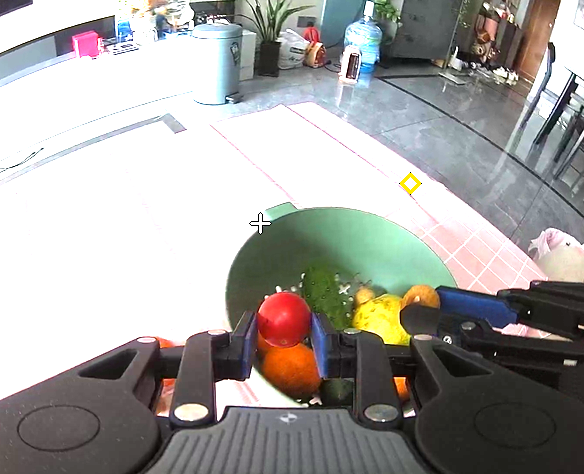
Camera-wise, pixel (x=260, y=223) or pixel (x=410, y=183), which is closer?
pixel (x=260, y=223)

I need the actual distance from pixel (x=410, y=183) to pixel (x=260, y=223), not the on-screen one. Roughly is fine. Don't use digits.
two hundred sixty-one millimetres

